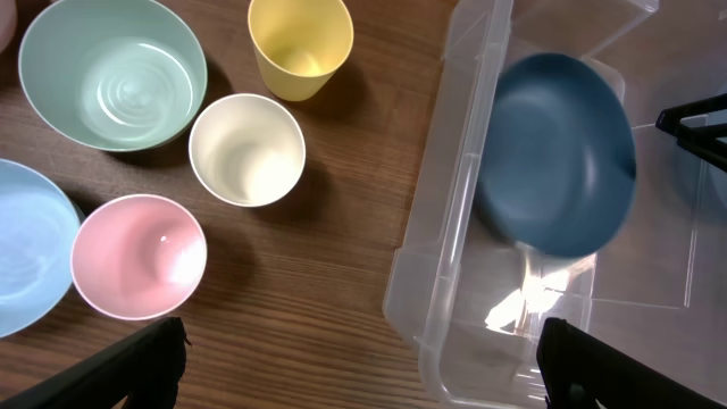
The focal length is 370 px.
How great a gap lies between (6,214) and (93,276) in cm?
11.9

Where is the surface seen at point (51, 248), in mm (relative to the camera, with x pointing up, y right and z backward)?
(-33, -244, -284)

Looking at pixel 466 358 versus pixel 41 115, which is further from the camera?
pixel 466 358

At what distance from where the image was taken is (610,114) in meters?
0.385

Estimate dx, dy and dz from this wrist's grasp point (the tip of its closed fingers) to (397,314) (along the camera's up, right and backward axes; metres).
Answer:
(-0.060, 0.029, -0.225)

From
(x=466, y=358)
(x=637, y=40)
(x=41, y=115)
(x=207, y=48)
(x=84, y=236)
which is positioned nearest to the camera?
(x=84, y=236)

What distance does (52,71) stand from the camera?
0.892 ft

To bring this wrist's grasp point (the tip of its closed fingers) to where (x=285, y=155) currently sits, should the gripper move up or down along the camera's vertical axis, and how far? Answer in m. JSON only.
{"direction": "up", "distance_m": 0.077}

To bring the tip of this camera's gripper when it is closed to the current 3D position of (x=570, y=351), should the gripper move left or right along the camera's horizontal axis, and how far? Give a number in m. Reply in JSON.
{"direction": "right", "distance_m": 0.047}

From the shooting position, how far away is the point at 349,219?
1.148 feet

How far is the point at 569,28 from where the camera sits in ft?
1.280

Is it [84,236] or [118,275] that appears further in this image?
[118,275]

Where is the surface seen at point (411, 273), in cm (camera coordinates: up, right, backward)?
(-5.5, 3.8, -30.4)

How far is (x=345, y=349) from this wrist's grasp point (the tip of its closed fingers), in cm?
26.4

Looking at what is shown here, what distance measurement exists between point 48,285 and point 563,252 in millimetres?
448

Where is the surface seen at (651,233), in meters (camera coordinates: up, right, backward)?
(-0.034, 0.350, -0.447)

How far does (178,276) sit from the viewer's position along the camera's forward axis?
304 millimetres

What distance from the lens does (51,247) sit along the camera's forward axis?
11.16 inches

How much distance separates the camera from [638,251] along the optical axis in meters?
0.439

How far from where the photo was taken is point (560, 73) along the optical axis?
1.246ft

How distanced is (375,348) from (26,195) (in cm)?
31.2

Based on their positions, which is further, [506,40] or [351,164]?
[351,164]

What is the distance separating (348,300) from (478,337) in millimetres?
143

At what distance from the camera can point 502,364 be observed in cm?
37.9

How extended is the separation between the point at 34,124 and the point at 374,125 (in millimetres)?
282

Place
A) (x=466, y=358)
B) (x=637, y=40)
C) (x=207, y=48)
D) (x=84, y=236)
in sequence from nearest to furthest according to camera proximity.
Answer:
(x=84, y=236), (x=207, y=48), (x=466, y=358), (x=637, y=40)

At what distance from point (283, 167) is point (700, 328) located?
0.541 meters
